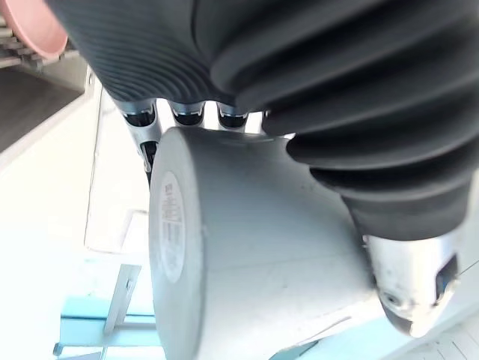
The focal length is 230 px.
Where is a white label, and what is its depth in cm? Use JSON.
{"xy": [172, 221], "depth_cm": 9.2}
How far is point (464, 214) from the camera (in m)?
0.06
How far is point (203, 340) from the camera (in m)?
0.06
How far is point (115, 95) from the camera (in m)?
0.09
